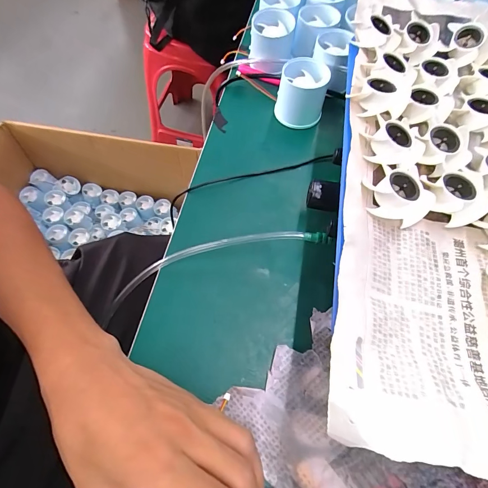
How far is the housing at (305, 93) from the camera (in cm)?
35.8
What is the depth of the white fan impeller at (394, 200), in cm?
20.8
